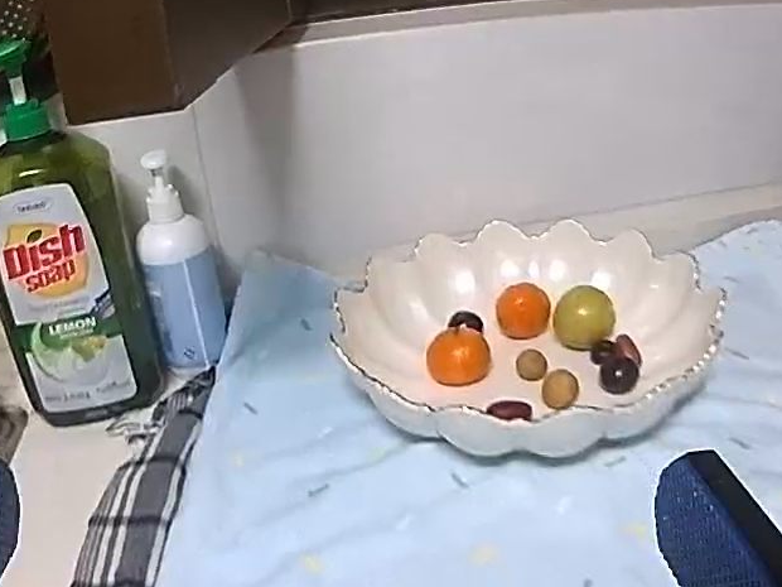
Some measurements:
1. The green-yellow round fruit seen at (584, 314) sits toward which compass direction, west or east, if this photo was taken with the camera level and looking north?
east
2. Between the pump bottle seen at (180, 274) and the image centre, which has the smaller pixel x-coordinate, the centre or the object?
the object
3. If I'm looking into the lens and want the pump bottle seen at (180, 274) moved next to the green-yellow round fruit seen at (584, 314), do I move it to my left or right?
left
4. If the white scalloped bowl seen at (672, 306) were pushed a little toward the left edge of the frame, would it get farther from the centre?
no
